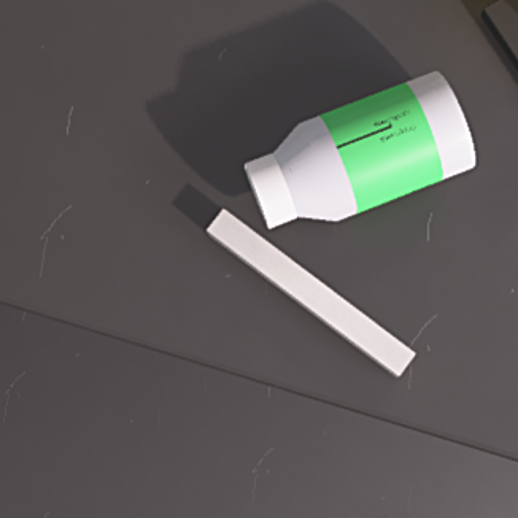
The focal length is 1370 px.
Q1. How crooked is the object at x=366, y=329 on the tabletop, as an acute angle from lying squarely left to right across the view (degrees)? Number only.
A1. 38

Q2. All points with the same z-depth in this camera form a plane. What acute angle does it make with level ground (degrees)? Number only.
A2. 9

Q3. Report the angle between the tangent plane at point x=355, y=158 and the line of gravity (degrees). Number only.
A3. 79

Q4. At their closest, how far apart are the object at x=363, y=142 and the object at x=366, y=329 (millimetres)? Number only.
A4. 6

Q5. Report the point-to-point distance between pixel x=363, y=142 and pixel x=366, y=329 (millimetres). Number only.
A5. 83

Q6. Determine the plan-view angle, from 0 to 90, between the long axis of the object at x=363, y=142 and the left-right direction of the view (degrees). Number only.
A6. 21

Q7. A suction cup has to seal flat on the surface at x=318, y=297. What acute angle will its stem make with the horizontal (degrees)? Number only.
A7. 90

